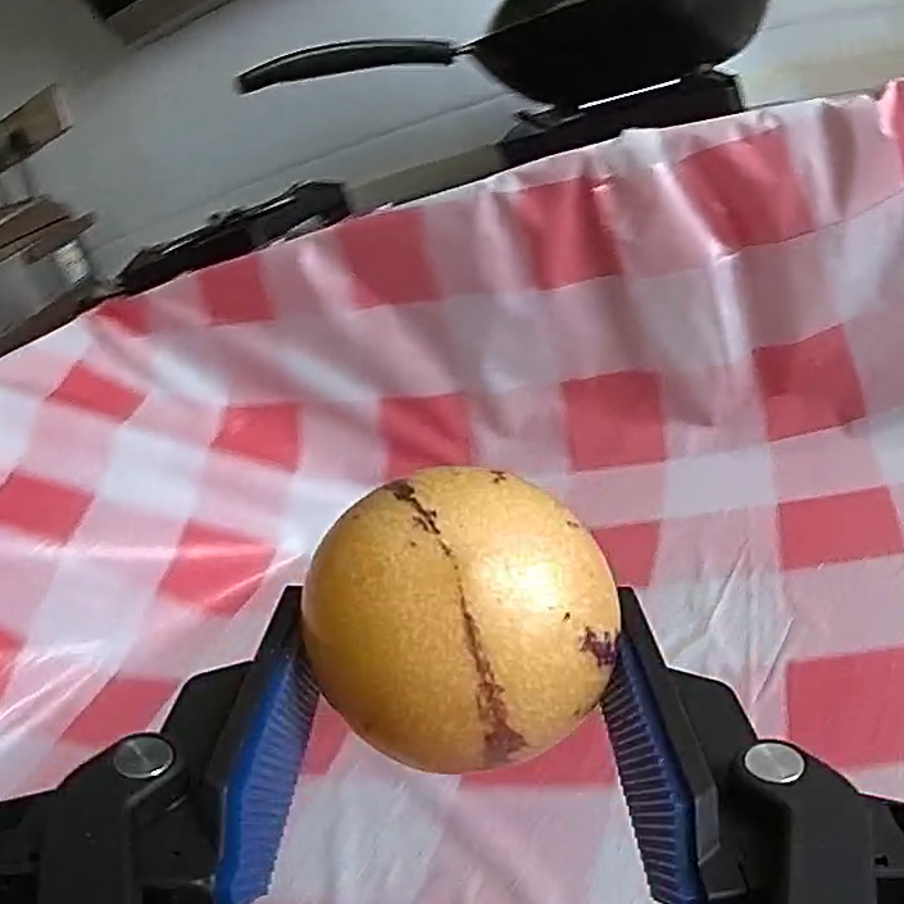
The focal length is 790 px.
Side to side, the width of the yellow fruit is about 1.7 inches.
